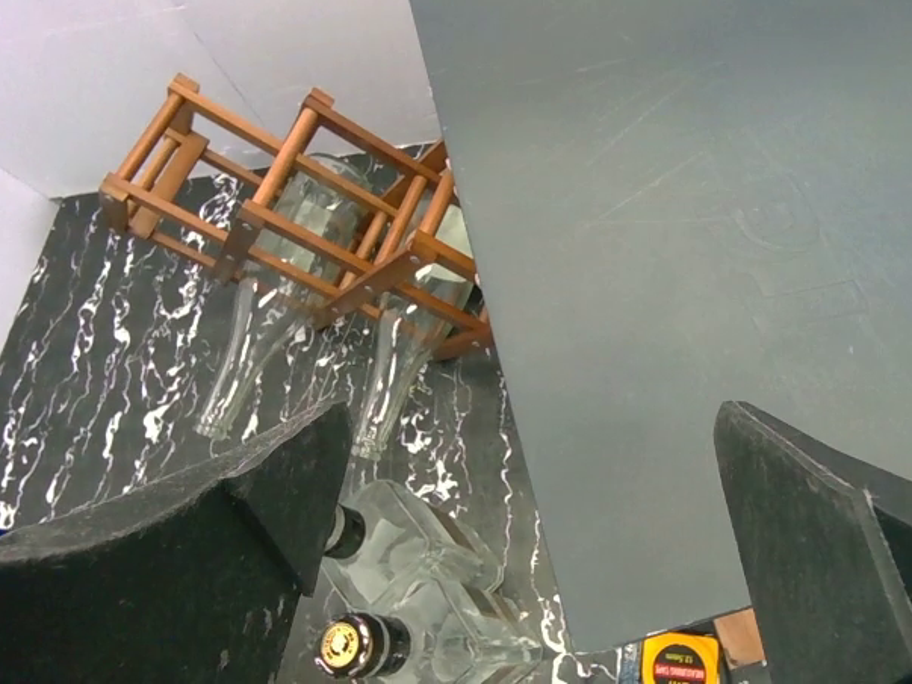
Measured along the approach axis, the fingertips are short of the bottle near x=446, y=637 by 4 cm.
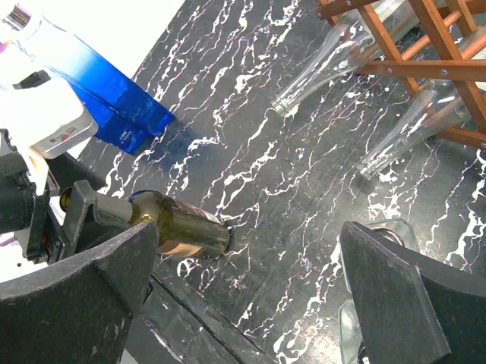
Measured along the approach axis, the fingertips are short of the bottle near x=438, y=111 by 24 cm.
